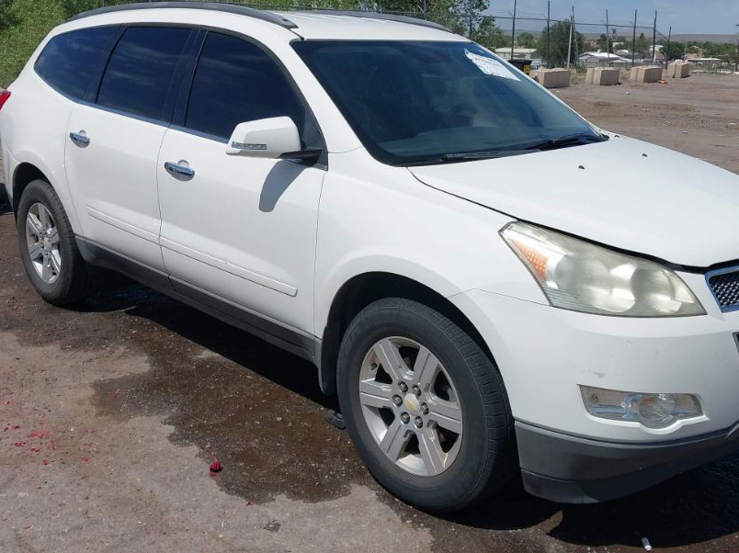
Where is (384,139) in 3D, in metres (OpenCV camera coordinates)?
(0.07, -0.59, 3.53)

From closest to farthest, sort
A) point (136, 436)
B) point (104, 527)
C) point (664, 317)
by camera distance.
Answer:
point (664, 317) < point (104, 527) < point (136, 436)

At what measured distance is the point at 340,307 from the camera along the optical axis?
3503 mm

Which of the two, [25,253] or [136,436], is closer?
[136,436]

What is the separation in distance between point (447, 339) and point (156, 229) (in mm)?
2050

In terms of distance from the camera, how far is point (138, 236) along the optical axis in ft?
15.0

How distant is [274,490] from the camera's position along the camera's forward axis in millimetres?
3536

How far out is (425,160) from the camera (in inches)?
135

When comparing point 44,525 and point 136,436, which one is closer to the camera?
point 44,525

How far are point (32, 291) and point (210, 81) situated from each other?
2.72 metres

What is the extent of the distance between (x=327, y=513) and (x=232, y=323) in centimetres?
124

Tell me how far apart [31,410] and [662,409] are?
10.1 ft

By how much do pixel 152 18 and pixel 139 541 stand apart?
2.95 m

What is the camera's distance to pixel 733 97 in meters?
26.9

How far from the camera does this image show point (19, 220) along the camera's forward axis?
227 inches

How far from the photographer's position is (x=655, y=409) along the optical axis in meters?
2.71

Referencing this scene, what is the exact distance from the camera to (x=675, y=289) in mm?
2742

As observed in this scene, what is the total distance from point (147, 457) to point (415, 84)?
211 cm

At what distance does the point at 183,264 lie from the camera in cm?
428

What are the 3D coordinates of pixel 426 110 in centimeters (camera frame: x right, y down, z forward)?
(27, -77, 384)

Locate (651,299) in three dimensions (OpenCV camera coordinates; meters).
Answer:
(0.94, 0.08, 2.73)

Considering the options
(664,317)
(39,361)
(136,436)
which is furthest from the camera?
(39,361)

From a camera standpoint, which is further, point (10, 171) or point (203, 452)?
point (10, 171)
